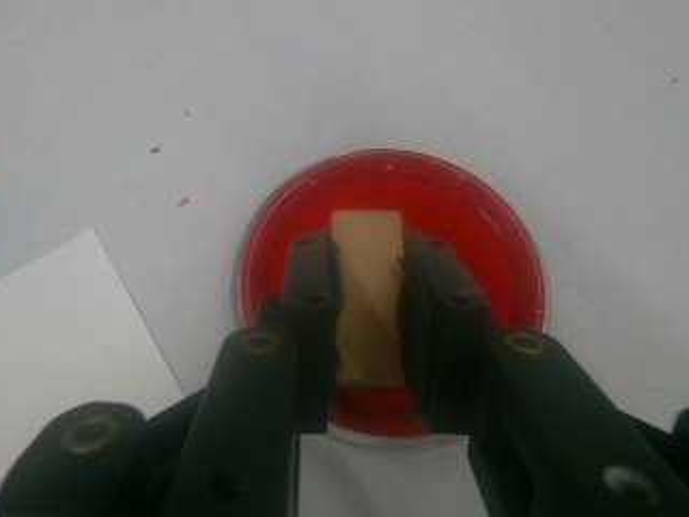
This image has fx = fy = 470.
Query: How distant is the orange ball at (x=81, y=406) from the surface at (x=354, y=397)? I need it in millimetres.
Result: not in the image
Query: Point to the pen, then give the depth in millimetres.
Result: no pen in view
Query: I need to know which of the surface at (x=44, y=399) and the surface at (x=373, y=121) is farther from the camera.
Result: the surface at (x=373, y=121)
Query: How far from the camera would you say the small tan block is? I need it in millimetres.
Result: approx. 99 millimeters
